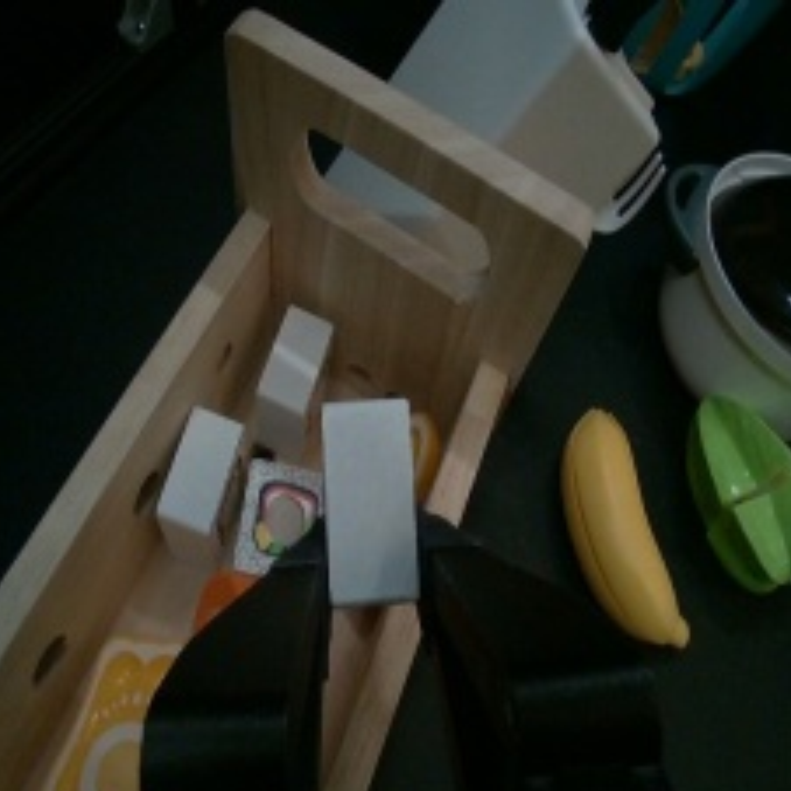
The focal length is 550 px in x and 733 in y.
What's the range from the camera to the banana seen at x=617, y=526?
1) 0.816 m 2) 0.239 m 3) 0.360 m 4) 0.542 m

2)

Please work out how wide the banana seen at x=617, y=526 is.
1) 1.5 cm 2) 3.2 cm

2)

